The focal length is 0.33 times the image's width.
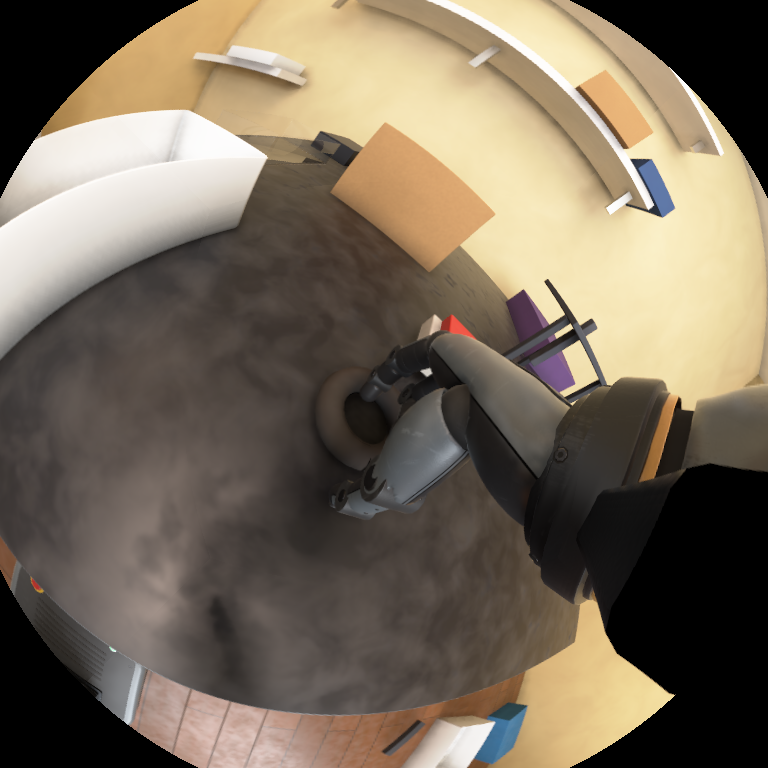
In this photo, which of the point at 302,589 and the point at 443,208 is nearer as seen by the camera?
the point at 302,589

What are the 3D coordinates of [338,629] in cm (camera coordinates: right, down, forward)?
(-3.1, 16.6, 11.6)

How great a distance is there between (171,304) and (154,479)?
5.07 inches

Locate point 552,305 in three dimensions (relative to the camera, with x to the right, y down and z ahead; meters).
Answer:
(0.834, -0.389, 1.043)

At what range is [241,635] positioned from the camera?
81 millimetres

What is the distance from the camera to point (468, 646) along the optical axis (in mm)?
154

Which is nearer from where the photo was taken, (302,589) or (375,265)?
(302,589)

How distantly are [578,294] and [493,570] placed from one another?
1.28 meters

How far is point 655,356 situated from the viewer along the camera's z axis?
936mm

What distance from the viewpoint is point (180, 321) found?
14.5cm

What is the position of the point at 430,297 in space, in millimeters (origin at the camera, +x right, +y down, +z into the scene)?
(80, -148, 419)

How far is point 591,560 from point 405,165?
0.51 m

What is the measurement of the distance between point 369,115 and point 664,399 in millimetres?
1296

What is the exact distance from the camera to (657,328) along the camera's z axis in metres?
0.83

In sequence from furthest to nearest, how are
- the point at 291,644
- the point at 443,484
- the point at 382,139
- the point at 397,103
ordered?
the point at 397,103 → the point at 382,139 → the point at 443,484 → the point at 291,644

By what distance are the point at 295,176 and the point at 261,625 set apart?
606mm

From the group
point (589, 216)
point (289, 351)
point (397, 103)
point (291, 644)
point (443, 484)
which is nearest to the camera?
point (291, 644)

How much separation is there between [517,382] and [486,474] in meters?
0.03

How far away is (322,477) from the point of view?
0.556 ft

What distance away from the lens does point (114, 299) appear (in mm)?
109

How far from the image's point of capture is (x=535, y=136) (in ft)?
1.78

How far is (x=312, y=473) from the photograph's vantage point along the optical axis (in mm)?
166
